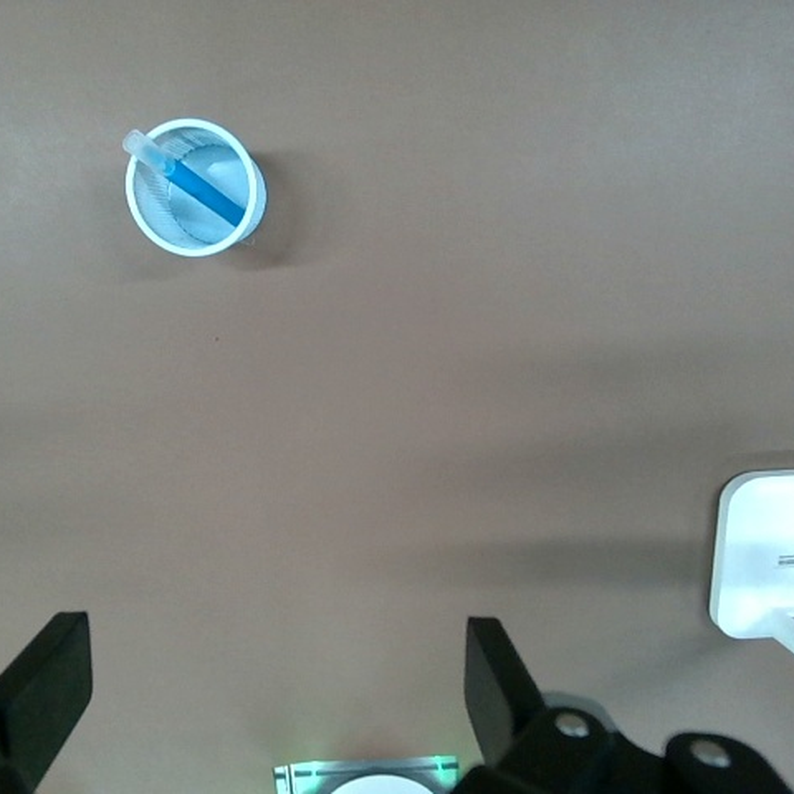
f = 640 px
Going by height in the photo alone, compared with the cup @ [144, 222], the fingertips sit lower.
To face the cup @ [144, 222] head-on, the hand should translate 5 inches to the left and 6 inches up.
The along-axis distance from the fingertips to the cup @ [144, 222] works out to 12 inches.
